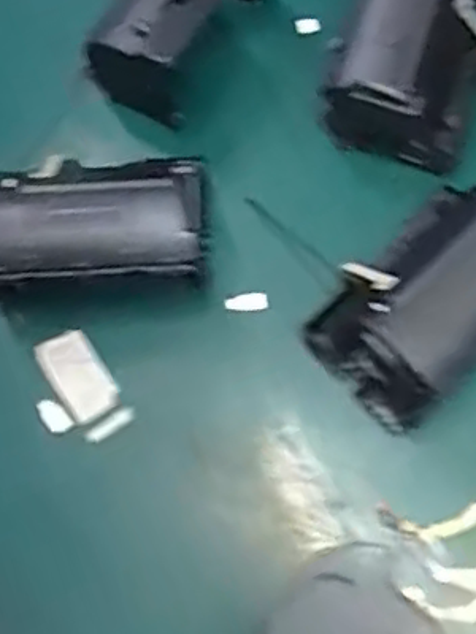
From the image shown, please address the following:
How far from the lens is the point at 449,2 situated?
28.0 centimetres

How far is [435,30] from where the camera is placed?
27.7 centimetres

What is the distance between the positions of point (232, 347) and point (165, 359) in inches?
0.85

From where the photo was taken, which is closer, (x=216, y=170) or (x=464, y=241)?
(x=464, y=241)

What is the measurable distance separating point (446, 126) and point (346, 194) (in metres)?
0.041

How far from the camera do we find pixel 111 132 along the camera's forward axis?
0.326 m

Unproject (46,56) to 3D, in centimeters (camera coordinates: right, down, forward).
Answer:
(-7.4, -10.1, 34.2)

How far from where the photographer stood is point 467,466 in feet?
0.882

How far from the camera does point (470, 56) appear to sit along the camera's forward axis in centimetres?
29.2

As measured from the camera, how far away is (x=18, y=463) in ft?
0.939

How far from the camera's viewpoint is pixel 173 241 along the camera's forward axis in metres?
0.261

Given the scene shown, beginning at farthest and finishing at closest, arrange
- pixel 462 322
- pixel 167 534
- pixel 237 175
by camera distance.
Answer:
pixel 237 175
pixel 167 534
pixel 462 322

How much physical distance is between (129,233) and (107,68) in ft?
0.245

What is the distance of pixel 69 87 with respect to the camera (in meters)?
0.331

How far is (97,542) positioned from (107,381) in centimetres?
4.8

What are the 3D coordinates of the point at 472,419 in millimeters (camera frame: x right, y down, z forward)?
(72, 32, 273)

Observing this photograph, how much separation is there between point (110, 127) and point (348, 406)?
136 mm

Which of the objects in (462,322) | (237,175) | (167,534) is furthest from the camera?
(237,175)

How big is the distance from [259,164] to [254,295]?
0.165 feet

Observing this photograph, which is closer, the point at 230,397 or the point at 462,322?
the point at 462,322

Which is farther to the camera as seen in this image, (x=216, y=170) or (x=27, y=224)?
(x=216, y=170)

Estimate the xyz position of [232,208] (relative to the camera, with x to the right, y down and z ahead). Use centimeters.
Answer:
(-0.2, -3.7, 30.1)

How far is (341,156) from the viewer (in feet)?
1.007
